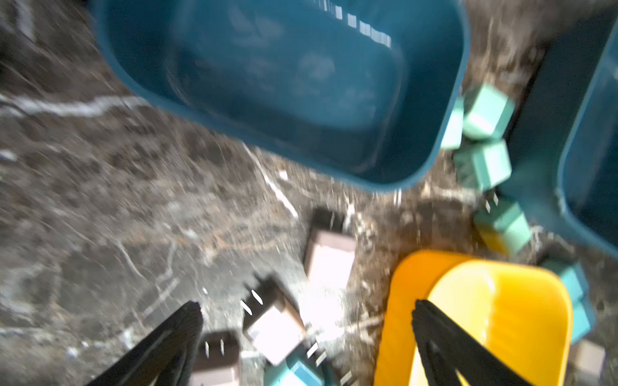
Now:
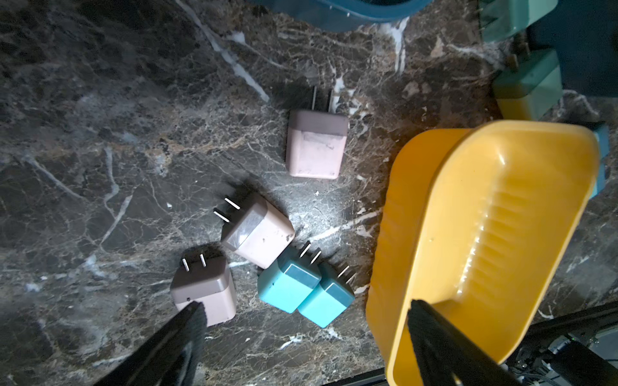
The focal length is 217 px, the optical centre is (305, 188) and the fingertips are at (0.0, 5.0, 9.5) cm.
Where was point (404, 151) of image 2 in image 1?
[402, 266]
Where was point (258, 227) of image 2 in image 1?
[275, 322]
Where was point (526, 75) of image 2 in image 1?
[497, 218]
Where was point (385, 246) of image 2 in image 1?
[385, 356]
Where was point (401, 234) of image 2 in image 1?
[399, 347]
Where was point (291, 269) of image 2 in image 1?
[298, 370]
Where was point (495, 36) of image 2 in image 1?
[470, 186]
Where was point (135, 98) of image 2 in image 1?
[204, 207]
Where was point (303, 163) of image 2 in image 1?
[318, 270]
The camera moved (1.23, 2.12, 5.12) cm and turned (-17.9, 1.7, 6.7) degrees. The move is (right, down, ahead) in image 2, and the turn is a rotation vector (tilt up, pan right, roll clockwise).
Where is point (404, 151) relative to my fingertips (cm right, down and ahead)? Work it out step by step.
Same point in image 1: (402, 266)
Lens distortion: small, but non-square pixels can throw off triangulation
Depth ≈ 19.1 cm
Right of the camera ≈ 8.7 cm
Down from the camera ≈ -3.1 cm
From the fingertips = (right, down, depth) - fingertips = (8.7, -3.1, 19.1) - (0.0, 5.0, 9.5) = (8.7, -8.1, 9.6) cm
Between the fingers? no
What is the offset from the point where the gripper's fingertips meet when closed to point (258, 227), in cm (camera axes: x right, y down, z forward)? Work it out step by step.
Same point in image 1: (275, 322)
Lens distortion: small
Without the rotation = (275, 322) rotated by (17.9, -1.7, -6.7) degrees = (283, 244)
Disparity in x = 283 - 258 = 25 px
Pixels from centre = 283 - 305 = -22 px
Depth = (focal length · move right - pixels from centre · move ahead) / disparity = (217 · 1.23 - (-22) · 5.12) / 25 = (266.91 - (-112.64)) / 25 = 379.55 / 25 = 15.2 cm
Right of the camera ≈ -3.3 cm
Down from the camera ≈ 2.5 cm
From the fingertips = (right, down, depth) - fingertips = (-3.3, 2.5, 15.2) - (0.0, 5.0, 9.5) = (-3.3, -2.5, 5.7) cm
Between the fingers? no
